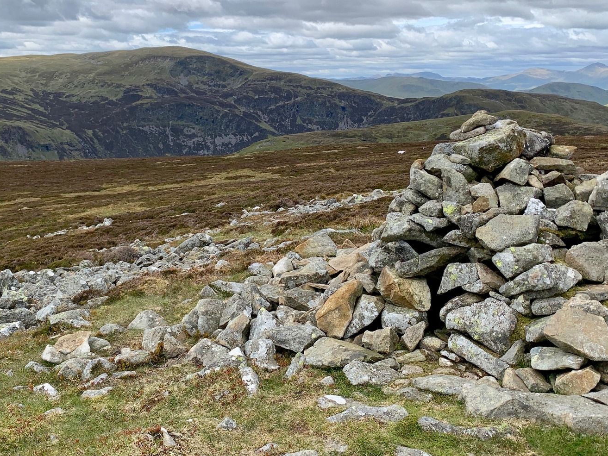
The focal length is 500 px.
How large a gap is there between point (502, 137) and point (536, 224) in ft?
11.4

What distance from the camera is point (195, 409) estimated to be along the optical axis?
12133 mm

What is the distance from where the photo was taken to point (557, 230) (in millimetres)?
15778

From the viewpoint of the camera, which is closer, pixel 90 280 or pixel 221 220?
pixel 90 280

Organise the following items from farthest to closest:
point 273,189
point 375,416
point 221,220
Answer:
1. point 273,189
2. point 221,220
3. point 375,416

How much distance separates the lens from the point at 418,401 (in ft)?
39.7

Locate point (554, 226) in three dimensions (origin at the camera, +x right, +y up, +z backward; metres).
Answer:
(7.56, 0.04, -15.83)

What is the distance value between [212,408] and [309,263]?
32.9 feet

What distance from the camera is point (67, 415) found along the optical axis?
1224cm

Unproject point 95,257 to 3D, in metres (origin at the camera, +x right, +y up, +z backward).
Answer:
(-14.31, -2.03, -33.62)

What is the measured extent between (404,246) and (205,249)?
712 inches

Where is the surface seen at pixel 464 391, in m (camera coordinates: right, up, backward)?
(3.72, -3.83, -12.08)

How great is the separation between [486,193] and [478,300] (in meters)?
3.62

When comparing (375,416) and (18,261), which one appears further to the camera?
(18,261)

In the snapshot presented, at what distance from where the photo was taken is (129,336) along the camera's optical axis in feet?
59.5

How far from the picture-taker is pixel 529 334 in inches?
530

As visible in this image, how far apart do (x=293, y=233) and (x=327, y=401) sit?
863 inches

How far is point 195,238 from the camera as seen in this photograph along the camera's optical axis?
33817 millimetres

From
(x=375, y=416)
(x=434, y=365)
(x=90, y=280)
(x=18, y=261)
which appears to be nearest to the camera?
(x=375, y=416)

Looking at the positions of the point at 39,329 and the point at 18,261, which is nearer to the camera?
the point at 39,329

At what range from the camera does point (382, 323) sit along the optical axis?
15.8 meters

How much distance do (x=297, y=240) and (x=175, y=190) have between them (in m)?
49.9

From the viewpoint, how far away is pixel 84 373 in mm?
14642
